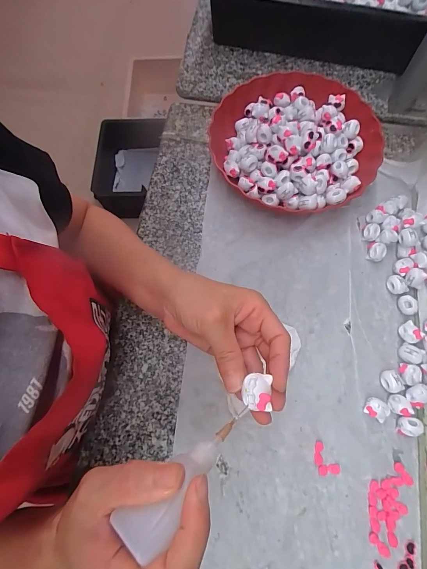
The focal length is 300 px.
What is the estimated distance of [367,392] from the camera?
0.37 m

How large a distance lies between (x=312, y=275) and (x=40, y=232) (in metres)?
0.33

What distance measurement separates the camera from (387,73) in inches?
20.72

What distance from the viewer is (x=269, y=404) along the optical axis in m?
0.21

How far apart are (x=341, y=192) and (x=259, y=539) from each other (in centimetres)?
42.9

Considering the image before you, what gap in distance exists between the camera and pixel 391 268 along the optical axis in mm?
418

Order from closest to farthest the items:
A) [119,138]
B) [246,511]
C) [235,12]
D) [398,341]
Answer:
[246,511] < [398,341] < [235,12] < [119,138]

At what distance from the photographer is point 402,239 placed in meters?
0.41

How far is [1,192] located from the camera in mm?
214

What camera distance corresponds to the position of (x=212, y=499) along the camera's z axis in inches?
13.44

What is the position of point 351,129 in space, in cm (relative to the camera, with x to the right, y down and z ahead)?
(20.4, -22.9, 44.9)

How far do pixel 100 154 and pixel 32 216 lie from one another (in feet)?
4.46

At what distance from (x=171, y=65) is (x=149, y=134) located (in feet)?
1.37

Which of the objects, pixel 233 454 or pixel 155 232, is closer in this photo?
pixel 233 454

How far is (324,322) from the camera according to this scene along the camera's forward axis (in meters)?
0.40

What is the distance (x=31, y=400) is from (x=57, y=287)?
8.4 cm

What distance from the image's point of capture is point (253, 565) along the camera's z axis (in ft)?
1.06

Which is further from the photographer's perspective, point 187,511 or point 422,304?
point 422,304

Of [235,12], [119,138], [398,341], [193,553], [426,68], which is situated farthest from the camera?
[119,138]

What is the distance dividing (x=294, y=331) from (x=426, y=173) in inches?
12.13

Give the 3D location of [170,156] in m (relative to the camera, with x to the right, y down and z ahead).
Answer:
(-0.070, -0.208, 0.493)

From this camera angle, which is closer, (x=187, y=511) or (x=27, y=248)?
(x=187, y=511)

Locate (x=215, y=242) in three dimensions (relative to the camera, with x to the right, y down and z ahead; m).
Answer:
(0.003, -0.060, 0.438)
